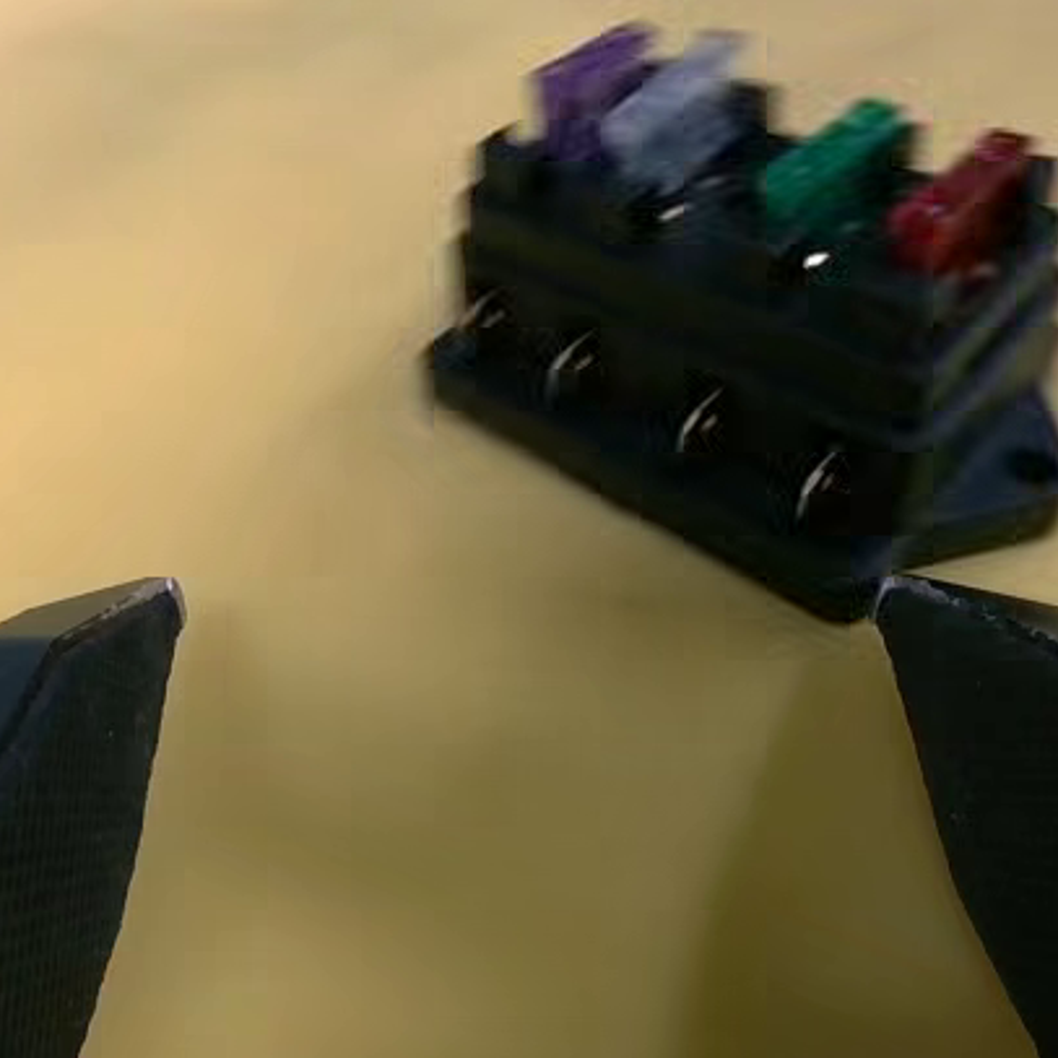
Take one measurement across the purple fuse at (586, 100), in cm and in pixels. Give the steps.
True span ≈ 1.4 cm
Edge pixels: (543, 125), (645, 67)
Apparent span = sqrt((645 - 543)^2 + (125 - 67)^2) = 117 px
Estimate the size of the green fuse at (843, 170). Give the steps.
True span ≈ 1.7 cm
Edge pixels: (769, 224), (905, 127)
Apparent span = sqrt((905 - 769)^2 + (224 - 127)^2) = 167 px
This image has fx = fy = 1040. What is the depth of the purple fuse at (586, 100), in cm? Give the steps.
Depth = focal length * true span / apparent span = 1040 * 1.4 / 117 = 12.4 cm
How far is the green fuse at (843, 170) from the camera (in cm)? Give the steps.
Depth = focal length * true span / apparent span = 1040 * 1.7 / 167 = 10.6 cm
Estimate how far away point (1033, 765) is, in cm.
7.4
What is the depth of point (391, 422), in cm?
15.0
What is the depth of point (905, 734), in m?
0.11
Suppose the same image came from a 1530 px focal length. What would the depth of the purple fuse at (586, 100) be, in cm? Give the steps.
Depth = focal length * true span / apparent span = 1530 * 1.4 / 117 = 18.3 cm
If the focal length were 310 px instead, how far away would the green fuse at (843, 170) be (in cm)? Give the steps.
Depth = focal length * true span / apparent span = 310 * 1.7 / 167 = 3.2 cm
